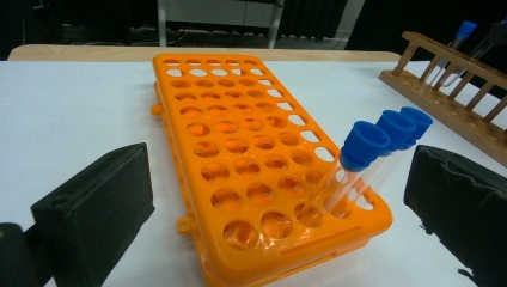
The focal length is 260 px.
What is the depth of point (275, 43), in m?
2.250
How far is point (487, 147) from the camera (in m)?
0.346
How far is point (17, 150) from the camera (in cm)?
20.8
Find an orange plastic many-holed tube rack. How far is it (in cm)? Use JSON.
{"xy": [254, 151], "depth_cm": 18.9}
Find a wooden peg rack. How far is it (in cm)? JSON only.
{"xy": [474, 127], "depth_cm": 36.9}
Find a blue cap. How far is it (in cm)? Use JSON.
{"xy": [366, 140], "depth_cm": 10.6}
